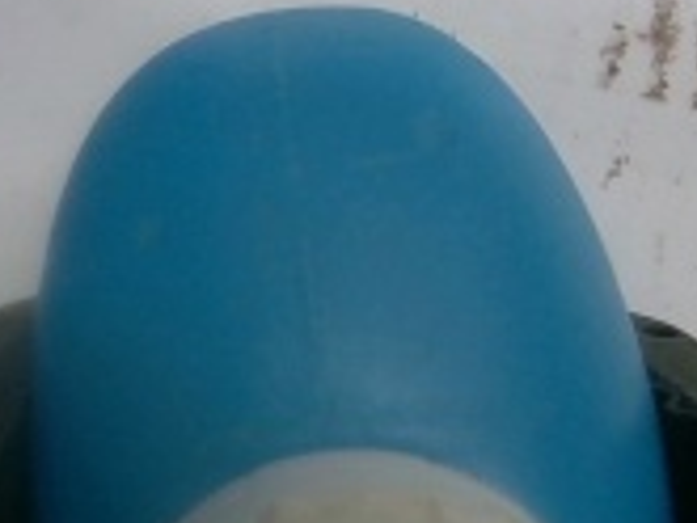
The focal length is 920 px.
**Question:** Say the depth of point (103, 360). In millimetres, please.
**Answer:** 79

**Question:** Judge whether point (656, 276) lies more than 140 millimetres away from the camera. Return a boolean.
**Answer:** true

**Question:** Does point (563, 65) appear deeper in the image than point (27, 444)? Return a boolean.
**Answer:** true

